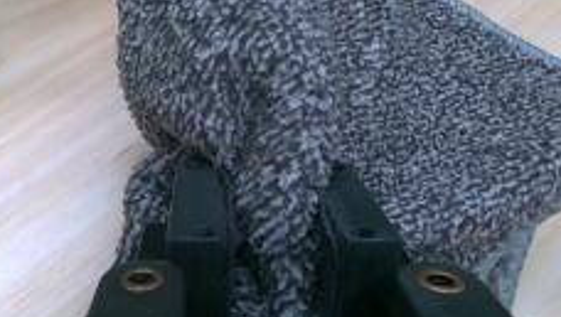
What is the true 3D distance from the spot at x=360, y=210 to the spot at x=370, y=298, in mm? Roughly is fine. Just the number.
14

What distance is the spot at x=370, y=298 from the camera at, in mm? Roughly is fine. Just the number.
79

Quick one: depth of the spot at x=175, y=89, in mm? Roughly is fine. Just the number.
100

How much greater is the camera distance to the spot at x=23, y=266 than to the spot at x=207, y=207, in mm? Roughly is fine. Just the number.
50

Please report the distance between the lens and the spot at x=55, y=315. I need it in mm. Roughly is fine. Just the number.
127

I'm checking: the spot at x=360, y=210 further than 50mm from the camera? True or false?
true

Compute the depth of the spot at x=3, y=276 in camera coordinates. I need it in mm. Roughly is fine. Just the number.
130

